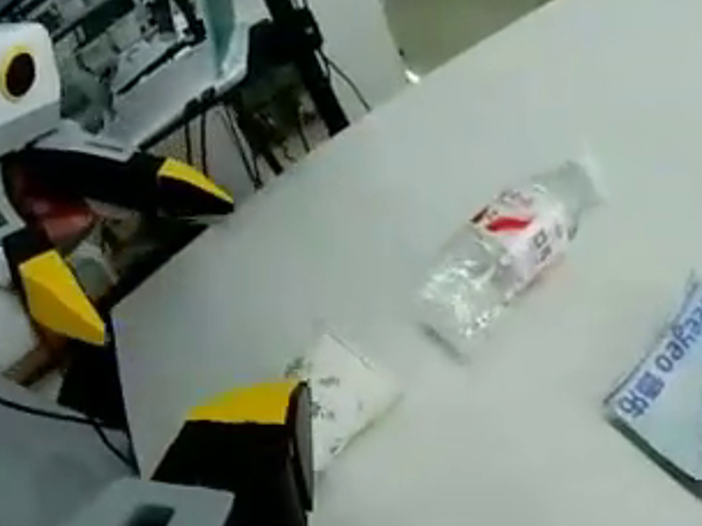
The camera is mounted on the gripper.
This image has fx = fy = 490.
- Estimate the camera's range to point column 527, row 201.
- 0.311m
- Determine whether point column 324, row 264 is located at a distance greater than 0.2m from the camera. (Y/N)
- Y
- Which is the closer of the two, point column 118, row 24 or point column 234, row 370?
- point column 234, row 370
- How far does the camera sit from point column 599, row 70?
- 0.473m
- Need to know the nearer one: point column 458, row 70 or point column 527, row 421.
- point column 527, row 421
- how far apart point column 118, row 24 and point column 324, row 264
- 4.226m
